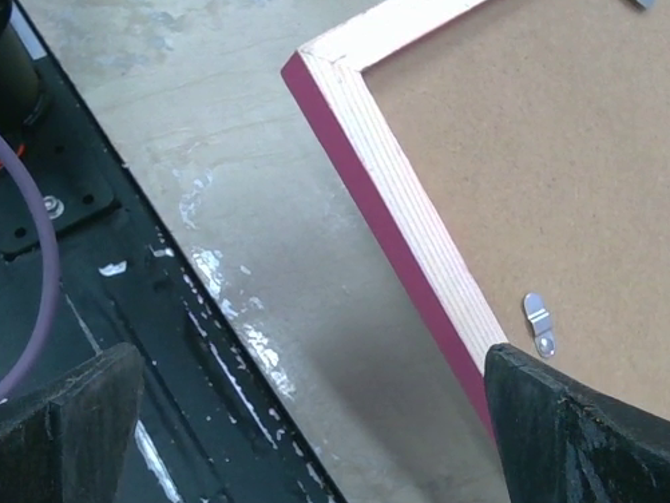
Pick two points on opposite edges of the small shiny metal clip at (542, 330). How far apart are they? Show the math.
True size: about 2.3 cm
Endpoints: (530, 293), (551, 356)
Apparent size = sqrt((551 - 530)^2 + (356 - 293)^2) = 66 px
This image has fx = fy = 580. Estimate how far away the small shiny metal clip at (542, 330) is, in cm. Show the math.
Distance = focal length * true size / apparent size = 580 * 2.3 / 66 = 20.2 cm
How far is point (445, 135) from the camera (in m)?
0.189
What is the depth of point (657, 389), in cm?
21.3
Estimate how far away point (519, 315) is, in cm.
19.5
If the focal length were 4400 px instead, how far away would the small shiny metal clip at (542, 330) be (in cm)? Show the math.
Distance = focal length * true size / apparent size = 4400 * 2.3 / 66 = 153.3 cm
